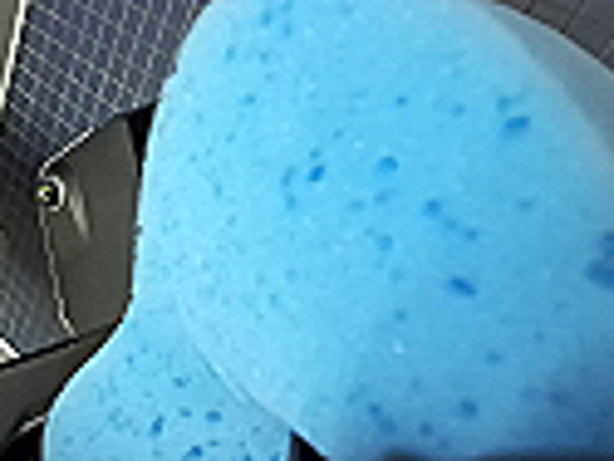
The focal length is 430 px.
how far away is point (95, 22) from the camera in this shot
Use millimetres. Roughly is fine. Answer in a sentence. By my estimate, point (95, 22) is 895 mm from the camera.
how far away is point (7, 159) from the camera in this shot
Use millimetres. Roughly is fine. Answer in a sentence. By my estimate, point (7, 159) is 1088 mm from the camera.
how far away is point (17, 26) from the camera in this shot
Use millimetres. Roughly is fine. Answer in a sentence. By my estimate, point (17, 26) is 973 mm from the camera.
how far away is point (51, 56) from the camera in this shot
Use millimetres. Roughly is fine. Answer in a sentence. By my estimate, point (51, 56) is 963 mm from the camera.
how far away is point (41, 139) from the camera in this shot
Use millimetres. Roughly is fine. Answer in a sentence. By my estimate, point (41, 139) is 1026 mm from the camera.
